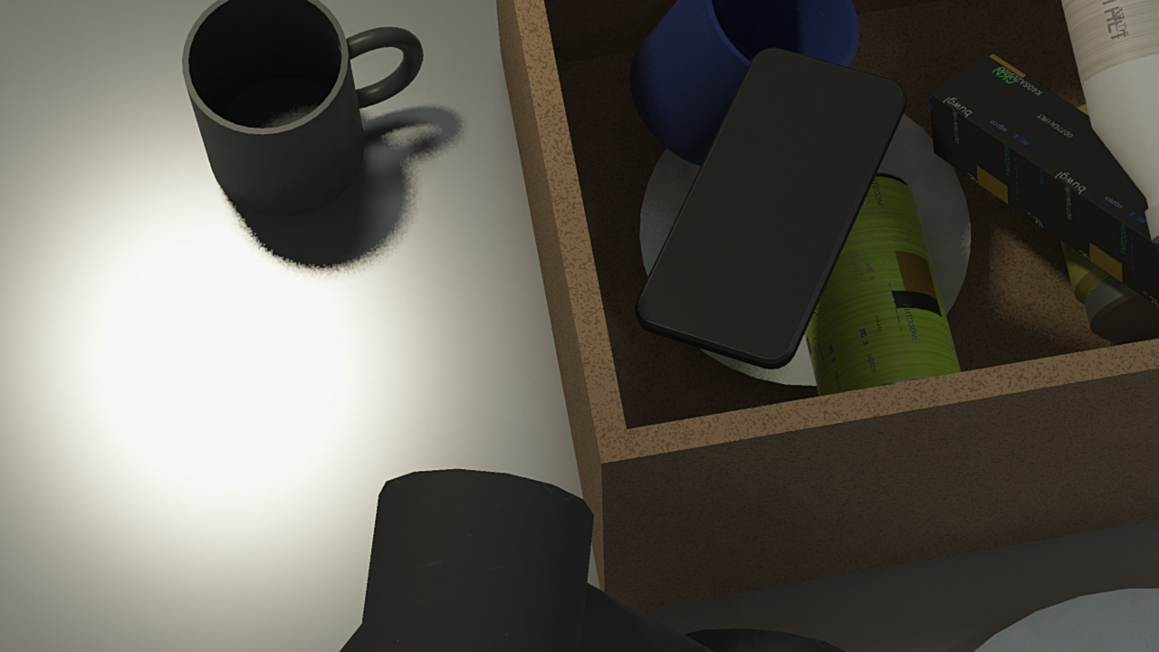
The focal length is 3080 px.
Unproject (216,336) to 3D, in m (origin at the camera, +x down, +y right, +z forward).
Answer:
(0.005, -0.177, 1.503)

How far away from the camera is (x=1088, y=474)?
1375mm

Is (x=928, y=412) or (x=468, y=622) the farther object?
(x=928, y=412)

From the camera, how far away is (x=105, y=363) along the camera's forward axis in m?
1.498

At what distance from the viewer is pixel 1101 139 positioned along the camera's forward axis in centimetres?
136.2

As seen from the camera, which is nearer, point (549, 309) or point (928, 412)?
point (928, 412)

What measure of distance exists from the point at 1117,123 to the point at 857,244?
0.145m

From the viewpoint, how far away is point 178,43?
5.124 feet

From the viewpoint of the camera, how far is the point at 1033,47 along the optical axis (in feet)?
5.087

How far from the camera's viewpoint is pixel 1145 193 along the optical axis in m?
1.349

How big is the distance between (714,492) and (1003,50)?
14.15 inches

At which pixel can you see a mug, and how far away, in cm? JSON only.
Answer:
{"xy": [280, 86], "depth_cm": 154.8}

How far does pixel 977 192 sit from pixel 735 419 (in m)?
0.321

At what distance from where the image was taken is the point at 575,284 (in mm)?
1272

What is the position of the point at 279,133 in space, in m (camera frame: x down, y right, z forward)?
(-0.090, -0.140, 1.437)

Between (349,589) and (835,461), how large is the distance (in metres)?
0.278

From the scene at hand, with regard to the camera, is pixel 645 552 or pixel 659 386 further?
pixel 659 386

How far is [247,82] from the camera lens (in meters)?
1.543
